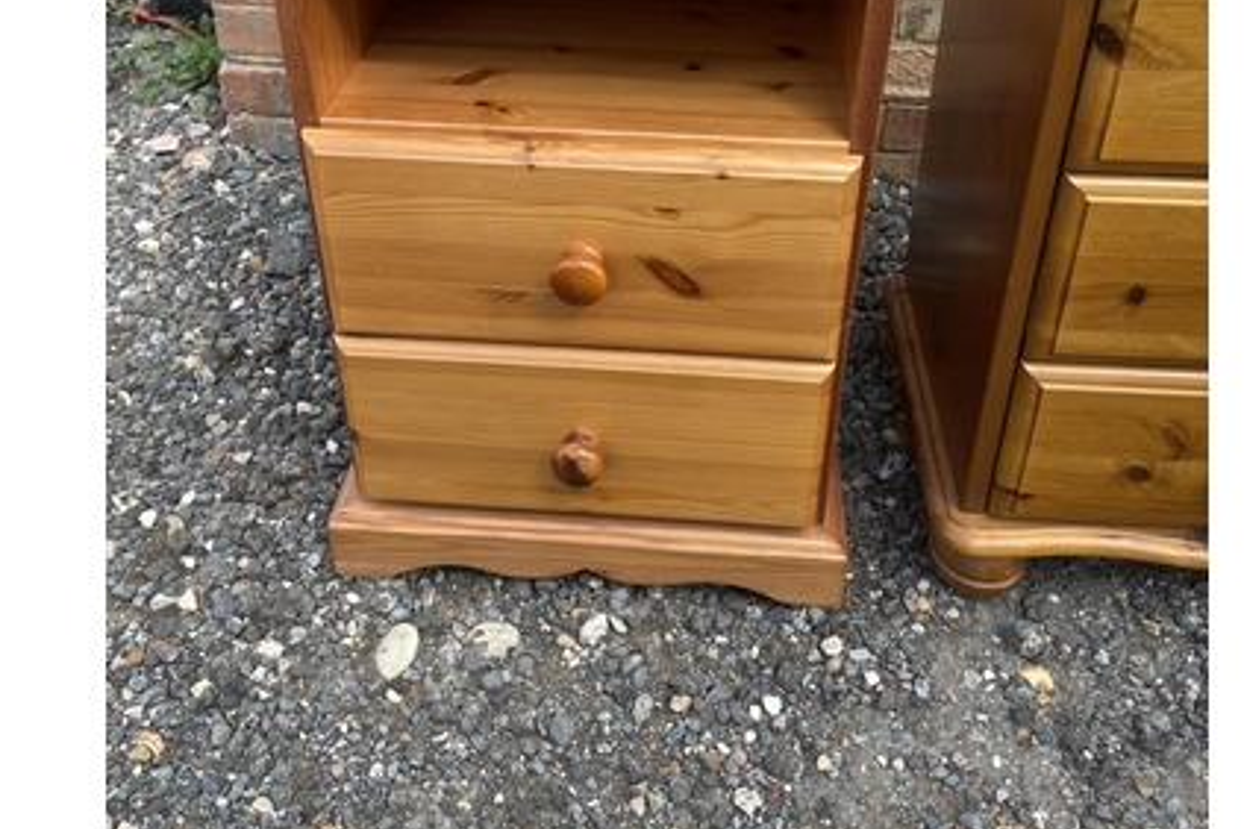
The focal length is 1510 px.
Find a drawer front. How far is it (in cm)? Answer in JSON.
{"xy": [592, 230], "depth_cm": 109.4}
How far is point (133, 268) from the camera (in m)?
1.636
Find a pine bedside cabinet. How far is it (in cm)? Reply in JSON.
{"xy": [589, 130], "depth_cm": 108.4}
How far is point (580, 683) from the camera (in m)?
1.207
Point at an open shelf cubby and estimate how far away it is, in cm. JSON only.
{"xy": [580, 16], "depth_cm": 125.2}
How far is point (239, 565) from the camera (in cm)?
129.1
